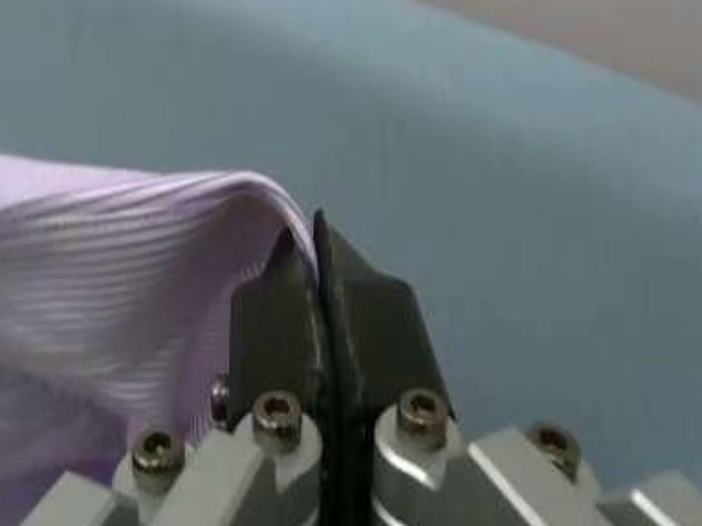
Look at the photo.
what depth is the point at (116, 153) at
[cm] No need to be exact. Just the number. 63
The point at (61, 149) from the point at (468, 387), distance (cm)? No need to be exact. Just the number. 49
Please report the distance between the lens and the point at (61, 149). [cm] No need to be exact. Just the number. 65
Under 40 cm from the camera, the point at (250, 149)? No
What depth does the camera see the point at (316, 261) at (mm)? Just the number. 135
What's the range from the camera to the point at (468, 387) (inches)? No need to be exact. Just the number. 24
